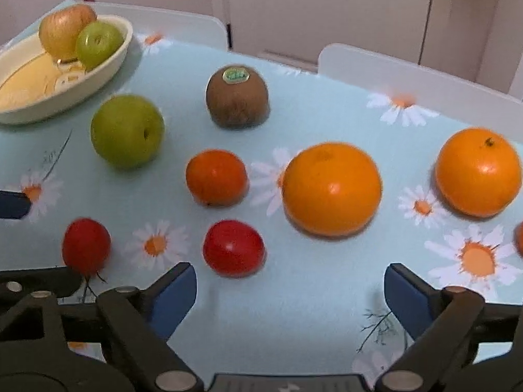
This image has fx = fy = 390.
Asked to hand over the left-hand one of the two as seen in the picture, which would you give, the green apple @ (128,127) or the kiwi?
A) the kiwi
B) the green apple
B
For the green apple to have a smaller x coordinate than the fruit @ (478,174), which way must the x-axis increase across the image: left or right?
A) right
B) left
A
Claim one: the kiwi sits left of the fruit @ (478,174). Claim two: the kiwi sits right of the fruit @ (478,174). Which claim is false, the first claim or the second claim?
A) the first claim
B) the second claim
B
